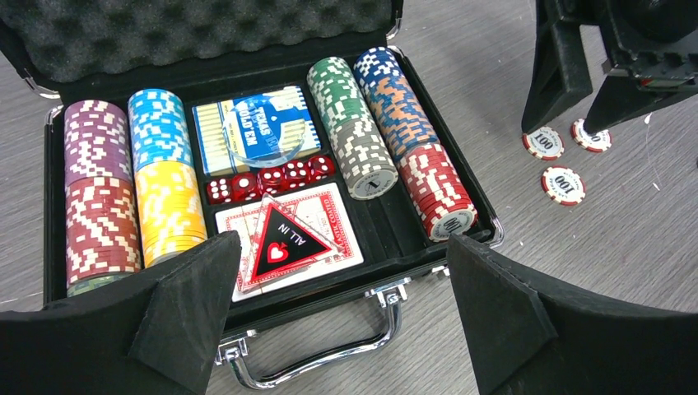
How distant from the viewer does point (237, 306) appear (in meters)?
0.22

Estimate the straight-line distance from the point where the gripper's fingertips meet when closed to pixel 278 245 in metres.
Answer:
0.10

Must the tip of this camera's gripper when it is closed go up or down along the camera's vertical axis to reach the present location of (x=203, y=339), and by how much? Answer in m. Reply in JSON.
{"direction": "down", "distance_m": 0.027}

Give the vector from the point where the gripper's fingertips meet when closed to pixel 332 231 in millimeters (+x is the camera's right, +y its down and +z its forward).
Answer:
(-8, 5, 104)

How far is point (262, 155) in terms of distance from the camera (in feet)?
0.88

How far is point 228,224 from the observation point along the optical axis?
0.816 feet

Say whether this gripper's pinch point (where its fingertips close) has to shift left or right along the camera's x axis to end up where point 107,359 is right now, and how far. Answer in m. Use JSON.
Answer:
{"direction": "left", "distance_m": 0.043}

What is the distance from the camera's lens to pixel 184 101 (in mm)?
288

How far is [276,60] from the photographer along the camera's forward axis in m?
0.30

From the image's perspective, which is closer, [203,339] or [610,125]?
[203,339]

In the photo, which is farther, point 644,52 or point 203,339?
point 644,52

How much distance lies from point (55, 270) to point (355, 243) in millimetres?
189

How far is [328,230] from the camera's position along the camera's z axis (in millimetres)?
253

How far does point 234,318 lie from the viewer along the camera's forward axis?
0.686 feet

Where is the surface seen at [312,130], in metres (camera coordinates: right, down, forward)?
(-0.030, -0.055, 0.288)

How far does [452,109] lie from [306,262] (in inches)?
8.54

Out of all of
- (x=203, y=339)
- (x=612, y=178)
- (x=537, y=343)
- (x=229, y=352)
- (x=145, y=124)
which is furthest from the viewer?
(x=612, y=178)

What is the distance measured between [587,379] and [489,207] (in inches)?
8.29

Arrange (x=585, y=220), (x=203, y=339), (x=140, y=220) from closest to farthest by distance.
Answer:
(x=203, y=339), (x=140, y=220), (x=585, y=220)

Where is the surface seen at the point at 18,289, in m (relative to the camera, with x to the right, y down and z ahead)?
(-0.226, 0.062, 0.242)

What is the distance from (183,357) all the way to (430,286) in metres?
0.20

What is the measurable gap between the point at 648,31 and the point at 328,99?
8.66 inches

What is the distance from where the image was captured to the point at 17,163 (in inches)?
11.13

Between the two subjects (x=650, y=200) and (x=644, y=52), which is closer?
(x=644, y=52)

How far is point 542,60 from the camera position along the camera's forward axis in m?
0.28

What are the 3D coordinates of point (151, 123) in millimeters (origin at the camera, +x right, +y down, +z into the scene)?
(-142, -54, 254)

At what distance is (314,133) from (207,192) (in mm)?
93
